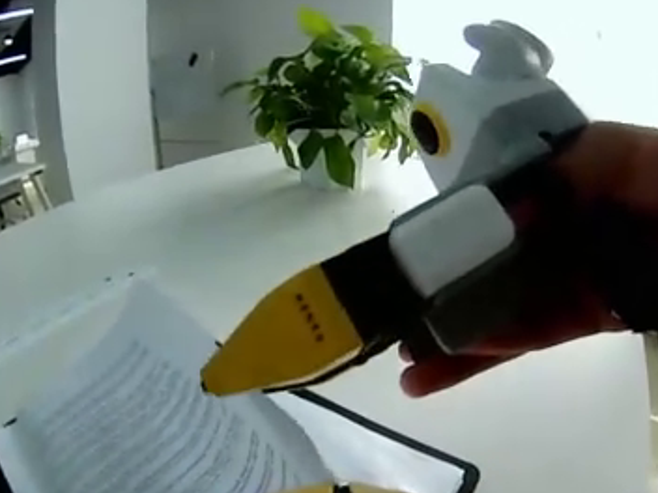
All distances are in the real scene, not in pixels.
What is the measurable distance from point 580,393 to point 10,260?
2.821 feet

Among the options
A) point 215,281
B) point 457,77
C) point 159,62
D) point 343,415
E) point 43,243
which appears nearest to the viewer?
point 457,77

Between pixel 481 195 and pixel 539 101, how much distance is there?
0.063 meters

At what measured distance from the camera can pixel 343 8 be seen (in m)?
2.273

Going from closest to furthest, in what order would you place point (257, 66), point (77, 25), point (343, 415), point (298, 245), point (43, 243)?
point (343, 415) → point (298, 245) → point (43, 243) → point (77, 25) → point (257, 66)

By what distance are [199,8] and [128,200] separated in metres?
2.776

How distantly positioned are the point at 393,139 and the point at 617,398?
0.662 meters

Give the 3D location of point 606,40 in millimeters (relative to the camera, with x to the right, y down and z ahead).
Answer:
(1473, -1206, 1541)

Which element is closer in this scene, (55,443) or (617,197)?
(617,197)

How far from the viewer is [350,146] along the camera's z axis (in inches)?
27.84

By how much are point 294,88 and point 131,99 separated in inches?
94.57

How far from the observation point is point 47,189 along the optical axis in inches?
98.24

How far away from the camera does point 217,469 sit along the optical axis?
0.682ft

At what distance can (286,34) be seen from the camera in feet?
8.218

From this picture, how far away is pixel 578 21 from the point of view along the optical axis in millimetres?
1593

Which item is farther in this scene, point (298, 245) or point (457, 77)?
point (298, 245)

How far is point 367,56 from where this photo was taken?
0.701m

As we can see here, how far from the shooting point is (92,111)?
226.9cm

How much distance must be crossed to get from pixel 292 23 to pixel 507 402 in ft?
9.219

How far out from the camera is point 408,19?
2133 millimetres

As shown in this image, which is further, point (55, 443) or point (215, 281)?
point (215, 281)

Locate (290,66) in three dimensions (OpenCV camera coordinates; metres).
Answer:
(-0.075, -0.355, 0.713)

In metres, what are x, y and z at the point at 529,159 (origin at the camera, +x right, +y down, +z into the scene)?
(0.068, -0.032, 0.122)
